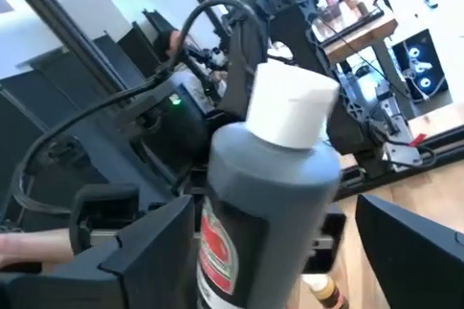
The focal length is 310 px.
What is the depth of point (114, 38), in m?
3.75
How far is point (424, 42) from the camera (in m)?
1.95
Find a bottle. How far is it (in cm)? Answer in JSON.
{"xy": [275, 170], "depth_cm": 10.3}
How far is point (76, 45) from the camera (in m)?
0.55
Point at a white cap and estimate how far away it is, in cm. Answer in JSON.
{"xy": [294, 97], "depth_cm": 9.8}
